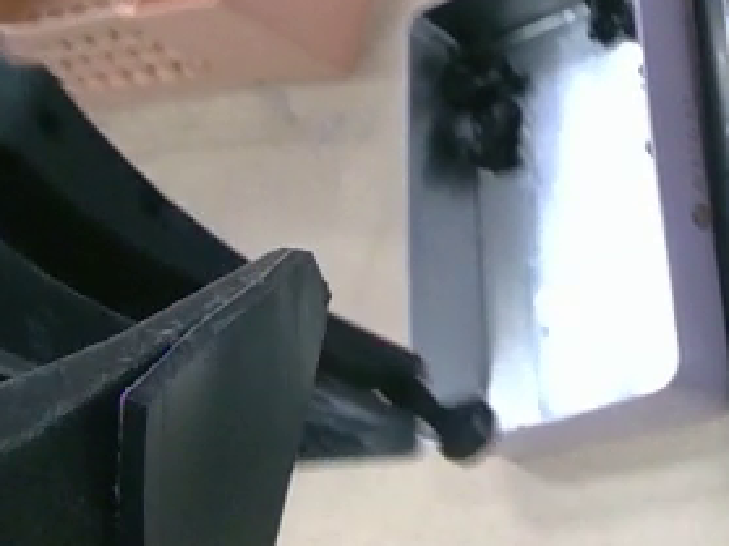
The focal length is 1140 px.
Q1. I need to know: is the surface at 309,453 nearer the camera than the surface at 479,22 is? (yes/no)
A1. yes

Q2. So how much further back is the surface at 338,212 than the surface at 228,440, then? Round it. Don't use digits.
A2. forty-four centimetres

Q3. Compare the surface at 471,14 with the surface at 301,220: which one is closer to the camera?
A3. the surface at 471,14

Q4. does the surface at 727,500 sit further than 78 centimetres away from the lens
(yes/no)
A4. no

